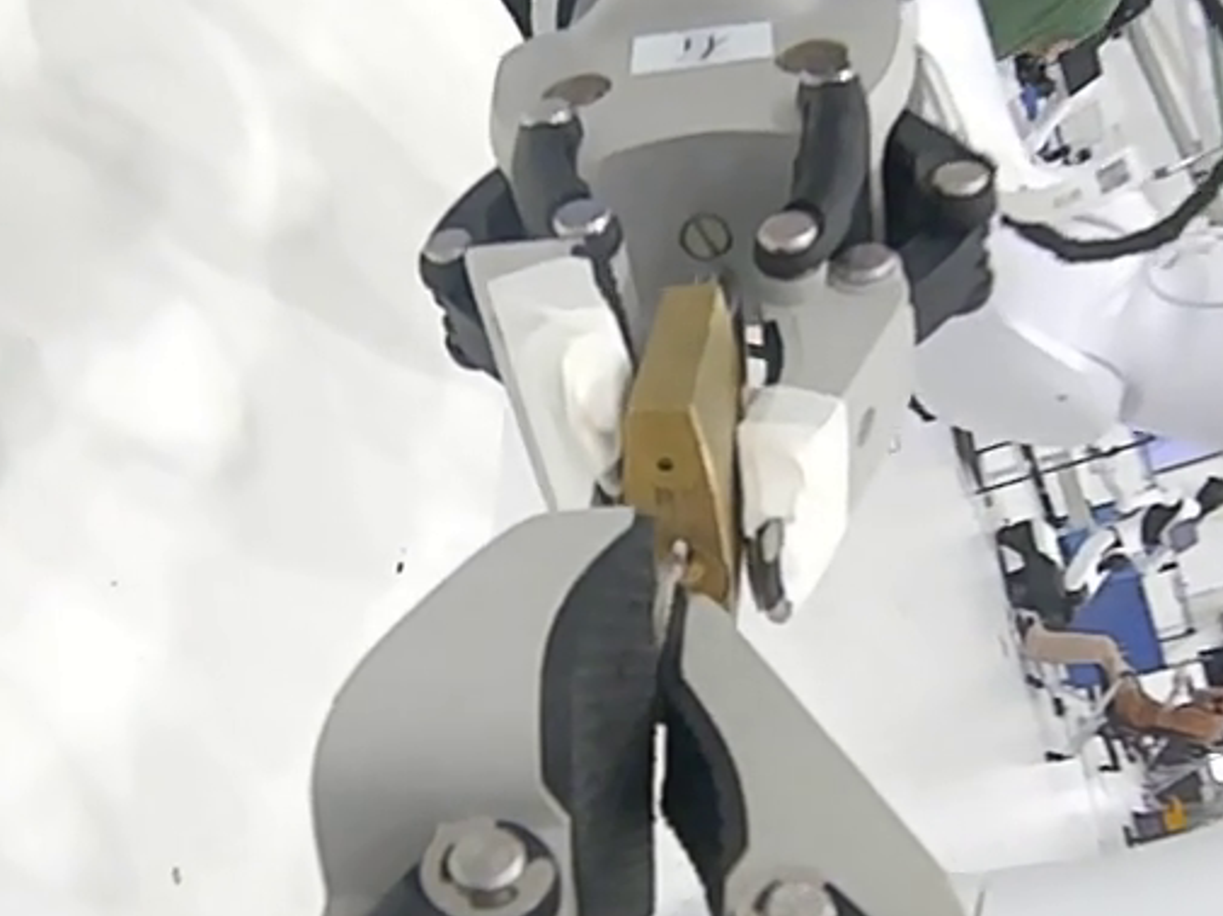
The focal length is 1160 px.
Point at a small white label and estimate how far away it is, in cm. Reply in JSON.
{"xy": [718, 44], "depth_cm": 18.9}
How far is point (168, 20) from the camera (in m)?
0.36
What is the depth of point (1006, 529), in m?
5.92
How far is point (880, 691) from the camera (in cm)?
353.3
